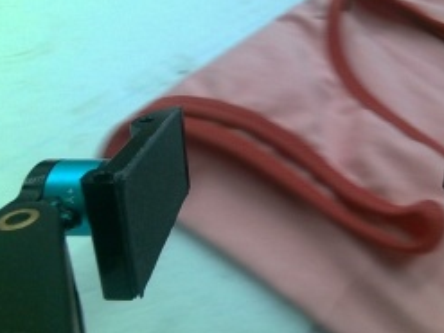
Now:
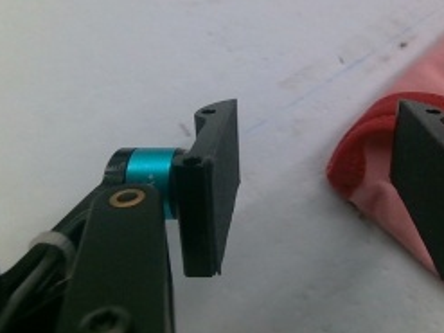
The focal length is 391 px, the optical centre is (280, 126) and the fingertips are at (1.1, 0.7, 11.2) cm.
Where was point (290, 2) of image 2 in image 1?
[94, 52]
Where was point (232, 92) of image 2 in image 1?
[29, 121]
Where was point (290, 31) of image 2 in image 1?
[89, 73]
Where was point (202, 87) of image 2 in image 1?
[2, 120]
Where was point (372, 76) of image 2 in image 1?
[149, 96]
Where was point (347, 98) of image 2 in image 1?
[124, 114]
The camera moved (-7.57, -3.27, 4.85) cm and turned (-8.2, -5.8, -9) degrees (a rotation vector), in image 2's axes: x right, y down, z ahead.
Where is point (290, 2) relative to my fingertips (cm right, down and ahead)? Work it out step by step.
Same point in image 1: (94, 52)
Lens distortion: small
With the camera's turn undone = (94, 52) rotated by (8.2, 5.8, 9) degrees = (152, -29)
Parallax in x = 152 - 290 = -138 px
Pixels from centre = 152 - 280 = -128 px
Depth = (focal length · move right - pixels from centre · move ahead) / parallax = (391 · (-7.57) - (-128) · 4.85) / (-138) = (-2959.87 - (-620.8)) / (-138) = -2339.07 / (-138) = 16.9 cm
Right of the camera = (x - centre x) · depth / focal length = (290 - 280) · 16.9 / 391 = 0.4 cm
Down from the camera = (y - centre y) · depth / focal length = (2 - 126) · 16.9 / 391 = -5.4 cm
From the fingertips = (right, down, depth) - fingertips = (0.4, -5.4, 16.9) - (1.1, 0.7, 11.2) = (-0.7, -6.1, 5.7) cm
Between the fingers? no
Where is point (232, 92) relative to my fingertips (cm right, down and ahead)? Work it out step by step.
Same point in image 1: (29, 121)
Lens distortion: small
With the camera's turn undone = (29, 121) rotated by (8.2, 5.8, 9) degrees = (85, 32)
Parallax in x = 85 - 232 = -147 px
Pixels from centre = 85 - 280 = -195 px
Depth = (focal length · move right - pixels from centre · move ahead) / parallax = (391 · (-7.57) - (-195) · 4.85) / (-147) = (-2959.87 - (-945.75)) / (-147) = -2014.12 / (-147) = 13.7 cm
Right of the camera = (x - centre x) · depth / focal length = (232 - 280) · 13.7 / 391 = -1.7 cm
Down from the camera = (y - centre y) · depth / focal length = (92 - 126) · 13.7 / 391 = -1.2 cm
From the fingertips = (right, down, depth) - fingertips = (-1.7, -1.2, 13.7) - (1.1, 0.7, 11.2) = (-2.8, -1.9, 2.5) cm
Between the fingers? no
